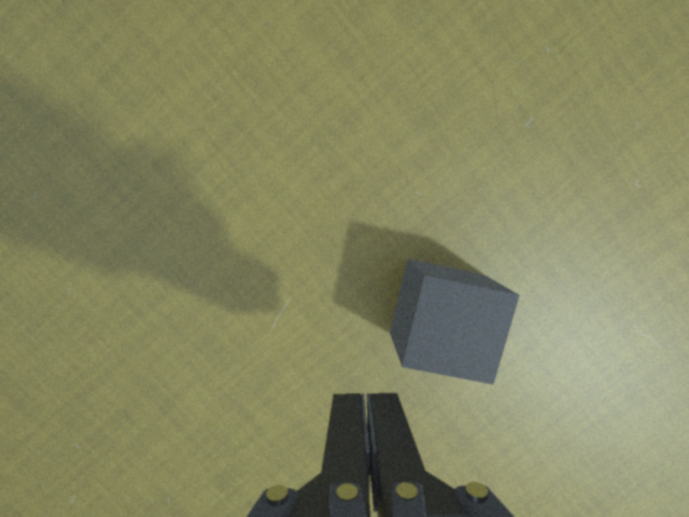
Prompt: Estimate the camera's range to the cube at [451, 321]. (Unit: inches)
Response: 6.2 in

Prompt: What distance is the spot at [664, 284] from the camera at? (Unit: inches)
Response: 7.7 in

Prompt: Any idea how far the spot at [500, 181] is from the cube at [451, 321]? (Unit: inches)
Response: 2.9 in

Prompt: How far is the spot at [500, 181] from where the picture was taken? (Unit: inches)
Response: 7.3 in

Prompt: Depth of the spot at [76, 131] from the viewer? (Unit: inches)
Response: 7.0 in

